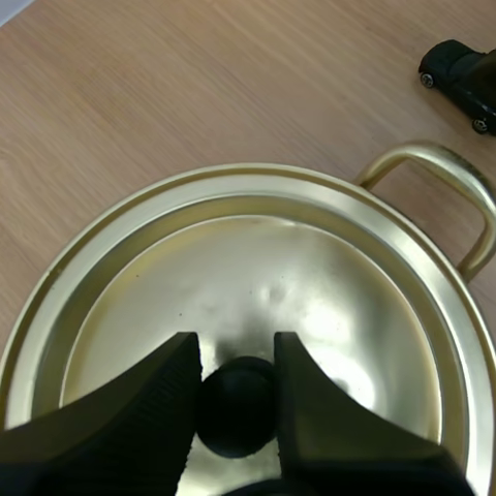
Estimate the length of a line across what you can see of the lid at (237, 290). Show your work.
True span ≈ 15.9 cm
Opposite edges: (51, 267), (484, 322)
Span in pixels = √((484 − 51)² + (322 − 267)²) = 436 px
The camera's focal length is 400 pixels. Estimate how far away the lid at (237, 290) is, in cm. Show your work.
Distance = focal length × true span ÷ span in pixels = 400 × 15.9 ÷ 436 = 14.6 cm
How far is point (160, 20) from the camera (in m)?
0.268
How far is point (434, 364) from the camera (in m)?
0.145
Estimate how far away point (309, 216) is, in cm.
15.6
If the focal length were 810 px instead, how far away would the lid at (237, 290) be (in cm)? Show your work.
Distance = focal length × true span ÷ span in pixels = 810 × 15.9 ÷ 436 = 29.5 cm
